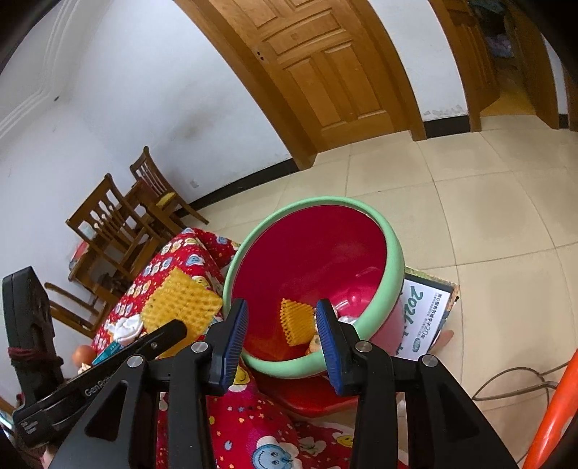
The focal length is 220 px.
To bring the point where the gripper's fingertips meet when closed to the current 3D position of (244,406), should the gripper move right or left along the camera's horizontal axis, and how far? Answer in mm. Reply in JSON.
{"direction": "left", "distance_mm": 32}

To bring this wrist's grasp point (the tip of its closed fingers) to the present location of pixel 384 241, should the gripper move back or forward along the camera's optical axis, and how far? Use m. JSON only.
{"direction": "forward", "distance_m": 0.118}

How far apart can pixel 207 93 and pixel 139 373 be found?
5.866ft

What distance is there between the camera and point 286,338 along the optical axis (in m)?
0.373

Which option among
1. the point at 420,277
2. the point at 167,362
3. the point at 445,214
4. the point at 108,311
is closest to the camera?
the point at 167,362

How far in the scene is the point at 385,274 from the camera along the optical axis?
7.18 inches

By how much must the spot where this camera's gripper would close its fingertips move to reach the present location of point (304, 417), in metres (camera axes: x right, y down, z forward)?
(0.021, 0.151, 0.064)

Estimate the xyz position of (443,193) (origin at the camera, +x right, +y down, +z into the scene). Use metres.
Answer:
(0.739, -0.248, 0.820)

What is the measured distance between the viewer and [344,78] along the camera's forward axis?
1158 mm

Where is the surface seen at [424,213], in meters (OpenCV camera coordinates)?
(0.608, -0.144, 0.823)

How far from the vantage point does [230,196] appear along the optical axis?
6.921ft

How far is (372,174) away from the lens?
3.872 feet

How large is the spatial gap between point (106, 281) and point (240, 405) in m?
1.921

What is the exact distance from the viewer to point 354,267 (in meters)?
0.385

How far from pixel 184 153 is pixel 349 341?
2179mm

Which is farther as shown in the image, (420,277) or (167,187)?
(167,187)

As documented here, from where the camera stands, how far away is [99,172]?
1.940 m

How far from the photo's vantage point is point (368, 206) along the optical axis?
0.254 m

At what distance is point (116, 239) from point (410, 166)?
1785 millimetres

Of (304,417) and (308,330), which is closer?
(304,417)

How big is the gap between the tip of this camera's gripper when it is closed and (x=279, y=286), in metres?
0.264

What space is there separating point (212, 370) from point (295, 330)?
0.331m

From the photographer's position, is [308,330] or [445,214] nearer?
[308,330]

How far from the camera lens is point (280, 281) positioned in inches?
15.35

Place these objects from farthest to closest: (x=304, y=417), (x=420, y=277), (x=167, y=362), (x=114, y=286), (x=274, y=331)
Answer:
(x=114, y=286) → (x=420, y=277) → (x=274, y=331) → (x=304, y=417) → (x=167, y=362)

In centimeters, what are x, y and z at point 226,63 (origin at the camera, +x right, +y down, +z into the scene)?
(-38.4, -122.7, 108.1)

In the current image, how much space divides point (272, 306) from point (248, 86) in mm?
1457
